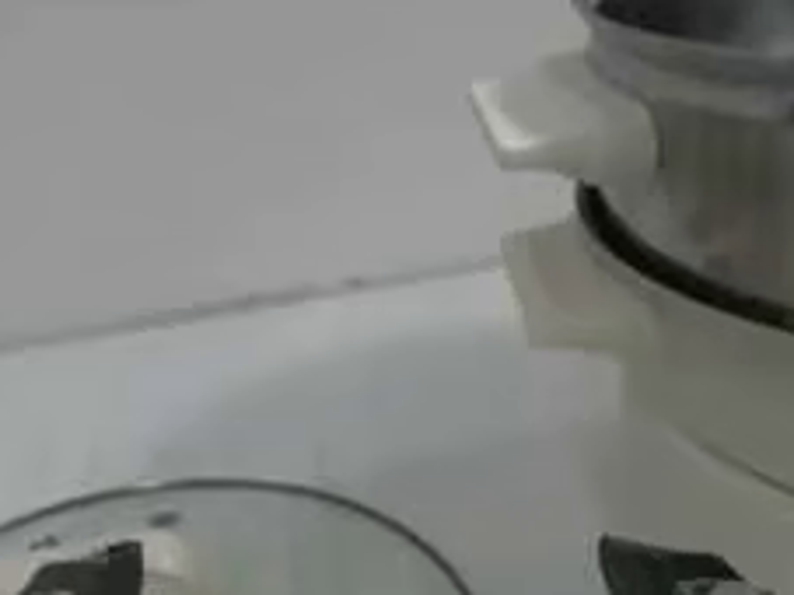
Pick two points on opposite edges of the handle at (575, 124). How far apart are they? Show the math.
Physical size: about 4.4 cm
Endpoints: (496, 151), (642, 102)
Size in pixels = sqrt((642 - 496)^2 + (151 - 102)^2) = 154 px
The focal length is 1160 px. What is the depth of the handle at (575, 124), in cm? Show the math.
Distance from the camera = focal length * physical size / size in pixels = 1160 * 4.4 / 154 = 33.1 cm
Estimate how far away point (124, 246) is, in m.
0.721
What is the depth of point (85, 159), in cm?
69.7
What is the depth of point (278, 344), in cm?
68.1
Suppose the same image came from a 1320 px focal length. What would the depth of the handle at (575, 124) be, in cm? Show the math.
Distance from the camera = focal length * physical size / size in pixels = 1320 * 4.4 / 154 = 37.7 cm
